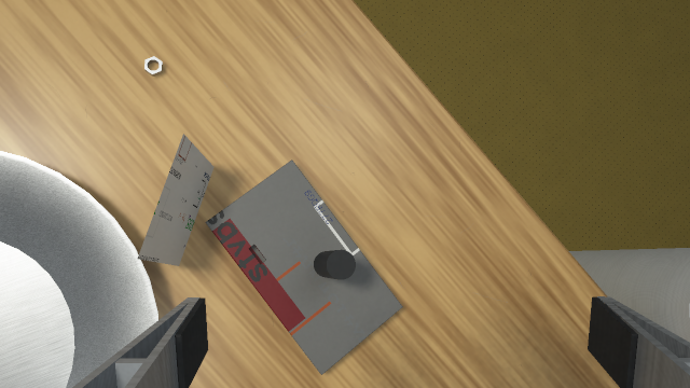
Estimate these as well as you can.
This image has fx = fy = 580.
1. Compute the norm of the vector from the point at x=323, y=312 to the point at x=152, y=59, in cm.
17.8
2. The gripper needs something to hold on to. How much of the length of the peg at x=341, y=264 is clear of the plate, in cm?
4.5
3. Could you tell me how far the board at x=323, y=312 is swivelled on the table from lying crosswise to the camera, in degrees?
52
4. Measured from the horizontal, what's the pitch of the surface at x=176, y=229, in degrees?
80
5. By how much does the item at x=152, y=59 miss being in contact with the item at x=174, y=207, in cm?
5.4
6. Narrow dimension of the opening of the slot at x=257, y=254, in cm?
0.4
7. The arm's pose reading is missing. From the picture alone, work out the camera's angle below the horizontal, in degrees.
77
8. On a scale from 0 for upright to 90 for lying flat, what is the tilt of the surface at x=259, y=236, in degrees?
90
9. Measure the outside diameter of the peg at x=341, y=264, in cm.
1.5
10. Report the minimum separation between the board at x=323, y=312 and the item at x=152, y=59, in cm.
8.7
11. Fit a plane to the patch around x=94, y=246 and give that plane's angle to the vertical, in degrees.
71
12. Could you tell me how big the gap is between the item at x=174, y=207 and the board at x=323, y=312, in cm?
0.6
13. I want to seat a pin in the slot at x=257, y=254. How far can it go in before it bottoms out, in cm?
0.7
